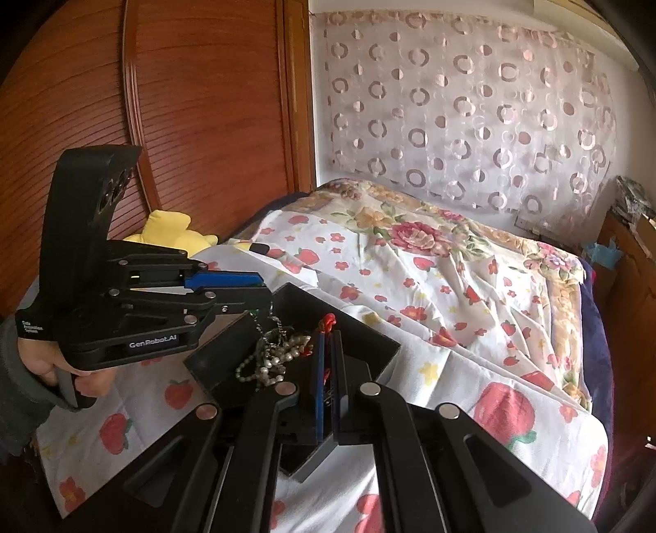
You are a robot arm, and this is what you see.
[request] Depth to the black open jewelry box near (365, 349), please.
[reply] 20.6 centimeters
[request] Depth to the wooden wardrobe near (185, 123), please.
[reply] 64.9 centimeters
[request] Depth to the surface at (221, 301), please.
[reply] 15.0 centimeters
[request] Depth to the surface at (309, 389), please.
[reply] 8.2 centimeters
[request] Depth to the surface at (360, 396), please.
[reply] 7.3 centimeters
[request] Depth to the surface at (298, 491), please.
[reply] 14.3 centimeters
